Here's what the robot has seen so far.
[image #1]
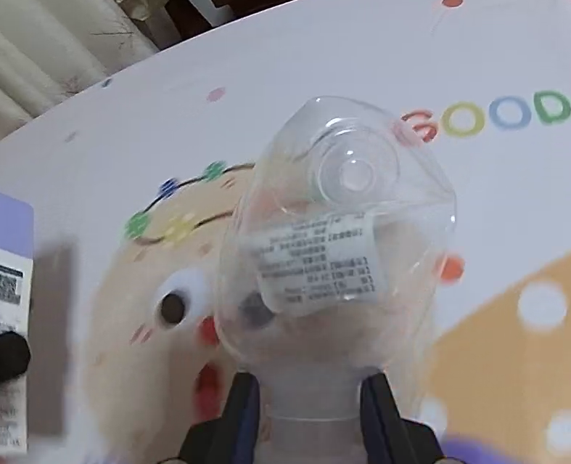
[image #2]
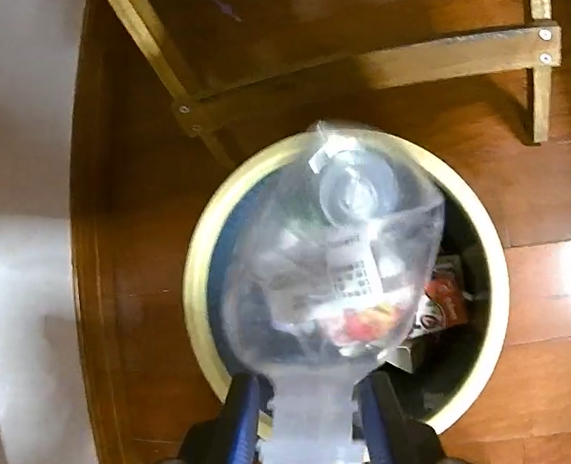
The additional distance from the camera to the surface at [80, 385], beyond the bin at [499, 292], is 33.3 centimetres.
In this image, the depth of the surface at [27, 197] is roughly 56.0 centimetres.
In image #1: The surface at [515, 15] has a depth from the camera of 20.3 centimetres.
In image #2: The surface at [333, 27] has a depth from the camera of 60.6 centimetres.
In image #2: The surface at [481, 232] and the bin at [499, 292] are 4.2 centimetres apart.
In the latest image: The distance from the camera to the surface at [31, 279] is 54.7 centimetres.
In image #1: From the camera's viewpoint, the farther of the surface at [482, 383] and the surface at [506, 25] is the surface at [506, 25].
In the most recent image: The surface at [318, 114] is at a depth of 58.4 centimetres.
